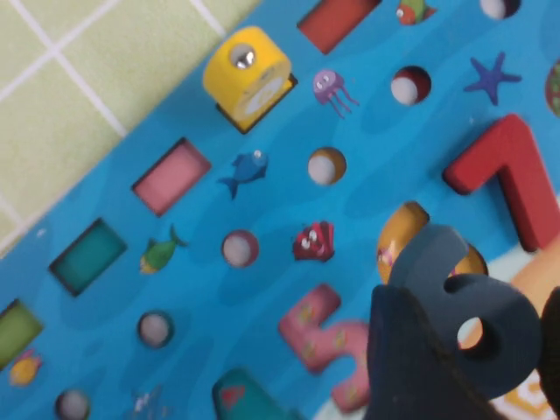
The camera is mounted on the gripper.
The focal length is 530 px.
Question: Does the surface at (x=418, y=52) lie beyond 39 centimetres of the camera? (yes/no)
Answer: No.

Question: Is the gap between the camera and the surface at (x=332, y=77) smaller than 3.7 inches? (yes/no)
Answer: No.

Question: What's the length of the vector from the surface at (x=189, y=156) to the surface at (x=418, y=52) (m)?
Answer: 0.091

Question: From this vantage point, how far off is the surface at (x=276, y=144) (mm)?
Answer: 194

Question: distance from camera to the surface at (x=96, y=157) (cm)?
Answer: 20.0

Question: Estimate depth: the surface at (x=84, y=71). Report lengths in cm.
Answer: 19.9

